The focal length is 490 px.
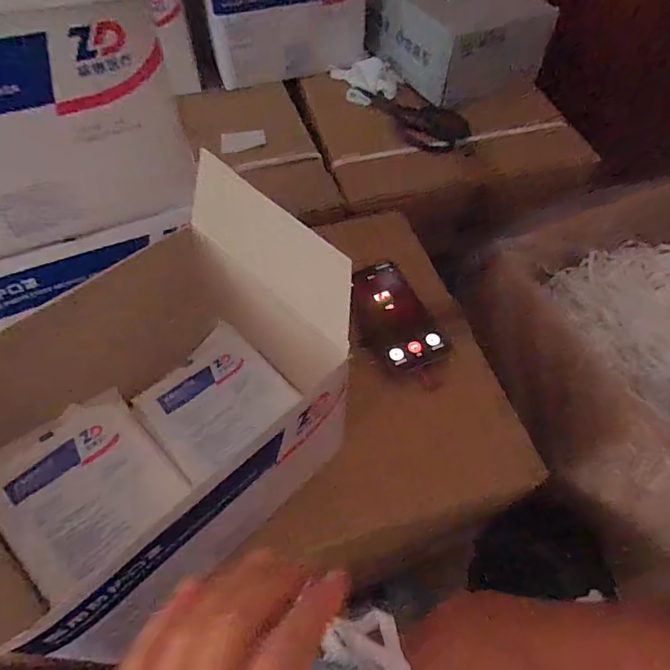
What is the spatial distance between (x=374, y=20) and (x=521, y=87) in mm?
284

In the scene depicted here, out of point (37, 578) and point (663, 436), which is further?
point (663, 436)

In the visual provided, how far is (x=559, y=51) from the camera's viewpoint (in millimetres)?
820

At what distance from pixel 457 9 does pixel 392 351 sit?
63.5cm

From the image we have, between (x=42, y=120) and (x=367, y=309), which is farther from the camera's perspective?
(x=367, y=309)

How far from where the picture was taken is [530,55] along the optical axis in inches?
32.83

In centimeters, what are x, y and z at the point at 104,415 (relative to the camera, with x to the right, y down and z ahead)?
(-21.7, 7.6, 46.0)

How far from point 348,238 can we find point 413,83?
0.388 meters

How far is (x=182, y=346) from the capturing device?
0.528m

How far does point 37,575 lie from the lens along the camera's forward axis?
0.373 metres

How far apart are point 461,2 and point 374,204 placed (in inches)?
16.12

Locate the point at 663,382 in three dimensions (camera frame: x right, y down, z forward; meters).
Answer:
(0.434, 0.063, 0.645)

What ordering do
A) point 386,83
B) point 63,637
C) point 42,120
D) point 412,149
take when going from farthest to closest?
point 386,83
point 412,149
point 42,120
point 63,637

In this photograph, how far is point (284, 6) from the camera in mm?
805

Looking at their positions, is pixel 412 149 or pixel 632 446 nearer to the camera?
pixel 632 446

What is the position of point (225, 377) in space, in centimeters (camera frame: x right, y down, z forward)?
(-11.3, 4.4, 50.7)

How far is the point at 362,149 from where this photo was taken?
78.6 cm

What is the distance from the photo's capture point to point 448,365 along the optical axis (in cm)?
54.3

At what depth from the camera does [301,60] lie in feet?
2.856

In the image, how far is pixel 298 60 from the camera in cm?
87.0

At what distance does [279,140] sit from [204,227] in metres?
0.582

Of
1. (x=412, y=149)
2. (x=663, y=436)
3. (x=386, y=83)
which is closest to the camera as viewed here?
(x=663, y=436)
